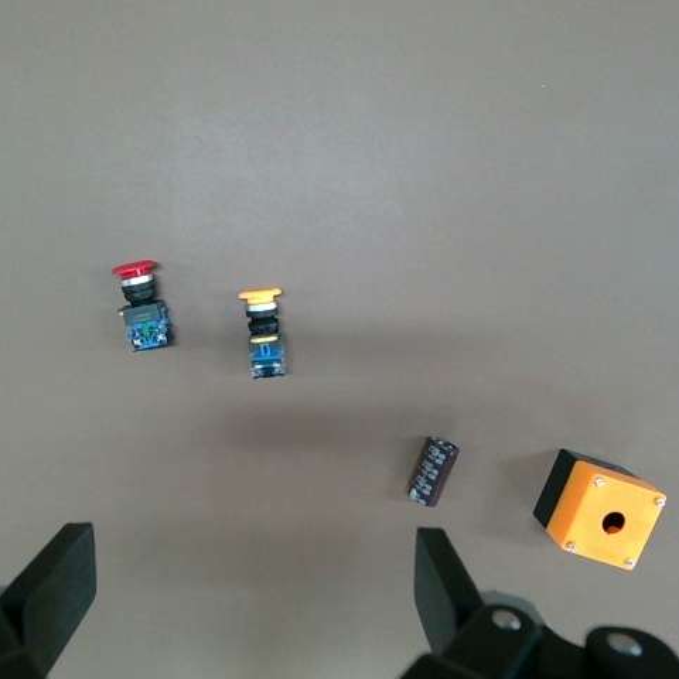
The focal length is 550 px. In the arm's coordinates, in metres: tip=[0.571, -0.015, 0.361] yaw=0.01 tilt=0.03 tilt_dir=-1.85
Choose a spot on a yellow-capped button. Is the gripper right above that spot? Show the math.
Yellow-capped button: at (263, 333)
Going straight down, the gripper lands at: (283, 355)
Gap right in the picture ~ -0.017 m
Gap up in the picture ~ 0.020 m
Picture right, in the arm's axes = (cos(yaw), sin(yaw)) = (cos(0.01), sin(0.01)) = (1.000, 0.010)
Picture up, in the arm's axes = (-sin(yaw), cos(yaw)) = (-0.010, 1.000)
Move = gap right * picture right + gap up * picture up = -0.017 * (1.000, 0.010) + 0.020 * (-0.010, 1.000) = (-0.017, 0.020) m
Target = tip + move = (0.571, -0.015) + (-0.017, 0.020) = (0.554, 0.005) m
Length of the move = sqrt((-0.017)**2 + 0.020**2) = 0.026 m
Lined up (within 0.02 m)? 0.026 >= 0.02, so no
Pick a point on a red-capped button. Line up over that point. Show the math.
Red-capped button: at (139, 304)
Going straight down, the gripper lands at: (283, 355)
Gap right in the picture ~ -0.130 m
Gap up in the picture ~ 0.047 m
Picture right, in the arm's axes = (cos(yaw), sin(yaw)) = (cos(0.01), sin(0.01)) = (1.000, 0.010)
Picture up, in the arm's axes = (-sin(yaw), cos(yaw)) = (-0.010, 1.000)
Move = gap right * picture right + gap up * picture up = -0.130 * (1.000, 0.010) + 0.047 * (-0.010, 1.000) = (-0.130, 0.046) m
Target = tip + move = (0.571, -0.015) + (-0.130, 0.046) = (0.441, 0.031) m
Length of the move = sqrt((-0.130)**2 + 0.046**2) = 0.138 m
Lined up before the move (within 0.02 m)? 0.138 >= 0.02, so no
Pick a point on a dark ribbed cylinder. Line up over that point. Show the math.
Dark ribbed cylinder: at (434, 470)
Going straight down, the gripper lands at: (283, 355)
Gap right in the picture ~ 0.141 m
Gap up in the picture ~ -0.112 m
Picture right, in the arm's axes = (cos(yaw), sin(yaw)) = (cos(0.01), sin(0.01)) = (1.000, 0.010)
Picture up, in the arm's axes = (-sin(yaw), cos(yaw)) = (-0.010, 1.000)
Move = gap right * picture right + gap up * picture up = 0.141 * (1.000, 0.010) + (-0.112) * (-0.010, 1.000) = (0.142, -0.111) m
Target = tip + move = (0.571, -0.015) + (0.142, -0.111) = (0.713, -0.126) m
Length of the move = sqrt(0.142**2 + (-0.111)**2) = 0.180 m
Lined up before the move (within 0.02 m)? 0.180 >= 0.02, so no
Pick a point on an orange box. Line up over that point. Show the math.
Orange box: at (599, 509)
Going straight down, the gripper lands at: (283, 355)
Gap right in the picture ~ 0.282 m
Gap up in the picture ~ -0.140 m
Picture right, in the arm's axes = (cos(yaw), sin(yaw)) = (cos(0.01), sin(0.01)) = (1.000, 0.010)
Picture up, in the arm's axes = (-sin(yaw), cos(yaw)) = (-0.010, 1.000)
Move = gap right * picture right + gap up * picture up = 0.282 * (1.000, 0.010) + (-0.140) * (-0.010, 1.000) = (0.283, -0.137) m
Target = tip + move = (0.571, -0.015) + (0.283, -0.137) = (0.854, -0.152) m
Length of the move = sqrt(0.283**2 + (-0.137)**2) = 0.314 m
Lined up before the move (within 0.02 m)? 0.314 >= 0.02, so no
